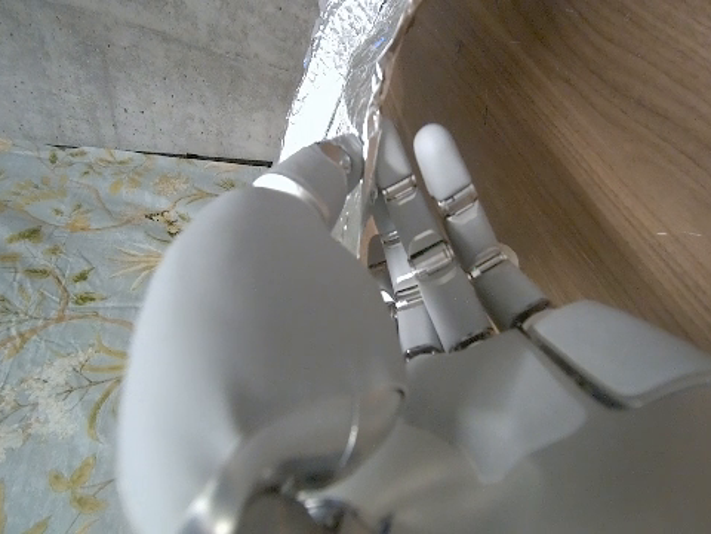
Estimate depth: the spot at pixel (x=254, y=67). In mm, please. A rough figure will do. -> 858 mm
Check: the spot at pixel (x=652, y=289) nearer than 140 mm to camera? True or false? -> False
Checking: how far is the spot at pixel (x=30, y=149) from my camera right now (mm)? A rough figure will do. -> 746 mm
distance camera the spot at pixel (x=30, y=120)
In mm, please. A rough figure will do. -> 859 mm
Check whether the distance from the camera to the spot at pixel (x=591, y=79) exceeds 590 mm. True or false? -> False
